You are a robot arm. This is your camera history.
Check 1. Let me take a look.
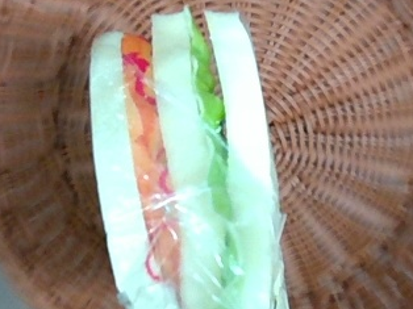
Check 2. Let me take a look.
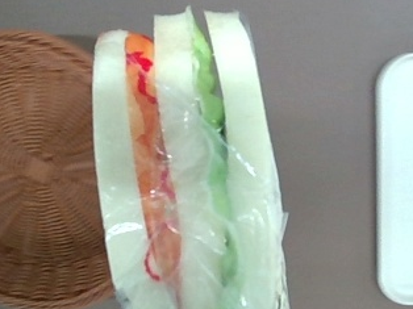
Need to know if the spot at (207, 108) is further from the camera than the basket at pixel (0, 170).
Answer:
No.
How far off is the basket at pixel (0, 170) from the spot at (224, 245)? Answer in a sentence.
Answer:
The real-world distance between the spot at (224, 245) and the basket at pixel (0, 170) is approximately 0.505 meters.
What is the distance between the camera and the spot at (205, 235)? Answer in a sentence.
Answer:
The spot at (205, 235) appears at a camera distance of 0.123 meters.
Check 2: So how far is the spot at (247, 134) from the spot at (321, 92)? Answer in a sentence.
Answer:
The distance from the spot at (247, 134) to the spot at (321, 92) is 0.385 meters.
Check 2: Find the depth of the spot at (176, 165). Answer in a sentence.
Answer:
The spot at (176, 165) has a depth from the camera of 0.129 meters.
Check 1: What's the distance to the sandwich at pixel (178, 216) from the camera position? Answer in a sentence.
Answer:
The scene depth at the sandwich at pixel (178, 216) is 0.122 meters.
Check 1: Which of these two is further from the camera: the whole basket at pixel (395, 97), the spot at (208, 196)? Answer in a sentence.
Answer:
Of the whole basket at pixel (395, 97) and the spot at (208, 196), the one with the larger depth is the whole basket at pixel (395, 97).
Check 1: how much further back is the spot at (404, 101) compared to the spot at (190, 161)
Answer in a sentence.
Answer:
Relative to the camera, the spot at (404, 101) is deeper than the spot at (190, 161) by 0.150 meters.
